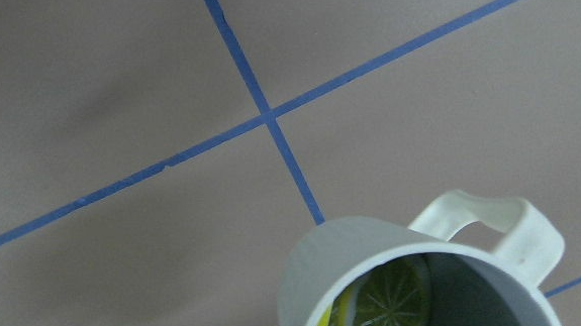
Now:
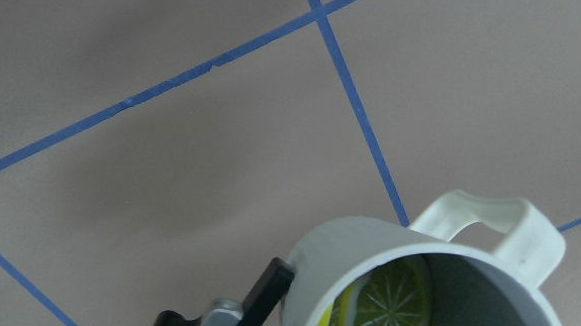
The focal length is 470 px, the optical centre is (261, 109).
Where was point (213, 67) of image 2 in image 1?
[166, 167]
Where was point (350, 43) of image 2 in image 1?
[299, 143]
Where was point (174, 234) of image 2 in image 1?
[129, 325]
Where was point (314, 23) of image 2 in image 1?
[264, 125]
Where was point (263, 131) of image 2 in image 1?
[217, 225]
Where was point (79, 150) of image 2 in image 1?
[32, 248]
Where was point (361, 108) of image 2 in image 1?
[312, 201]
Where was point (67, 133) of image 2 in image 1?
[20, 232]
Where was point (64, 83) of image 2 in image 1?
[17, 185]
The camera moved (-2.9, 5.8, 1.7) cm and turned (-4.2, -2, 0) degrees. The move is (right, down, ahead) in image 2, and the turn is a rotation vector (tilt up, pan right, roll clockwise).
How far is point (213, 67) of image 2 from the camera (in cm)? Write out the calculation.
Match in image 1: (166, 167)
Lens distortion: small
Corrected for the turn = (166, 167) rotated by (4.2, 2, 0) degrees = (184, 132)
Disparity in y = 132 - 67 = 65 px
Pixels from centre = 132 - 109 = 23 px
Depth = (focal length * move down - pixels from centre * move ahead) / disparity = (470 * 5.8 - 23 * 1.7) / 65 = (2726 - 39.1) / 65 = 2686.9 / 65 = 41.3 cm
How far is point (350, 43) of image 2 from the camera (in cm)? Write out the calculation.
Match in image 1: (299, 143)
Lens distortion: small
Corrected for the turn = (299, 143) rotated by (4.2, 2, 0) degrees = (315, 109)
Disparity in y = 109 - 43 = 66 px
Pixels from centre = 109 - 109 = 0 px
Depth = (focal length * move down - pixels from centre * move ahead) / disparity = (470 * 5.8 - 0 * 1.7) / 66 = (2726 - 0) / 66 = 2726 / 66 = 41.3 cm
